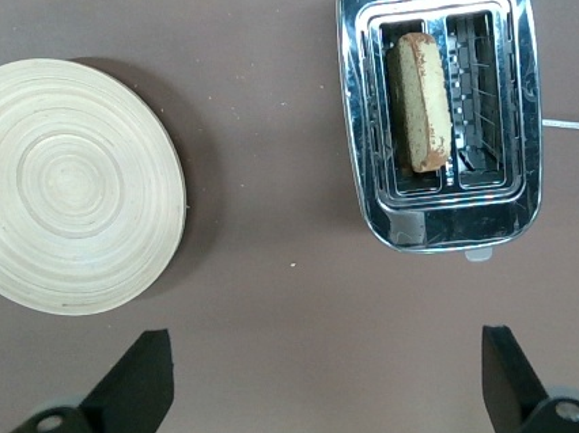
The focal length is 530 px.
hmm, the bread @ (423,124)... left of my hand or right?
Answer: Right
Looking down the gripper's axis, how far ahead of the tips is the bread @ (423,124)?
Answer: 23.8cm
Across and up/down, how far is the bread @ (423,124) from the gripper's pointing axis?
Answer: Right 5.9cm, up 4.9cm
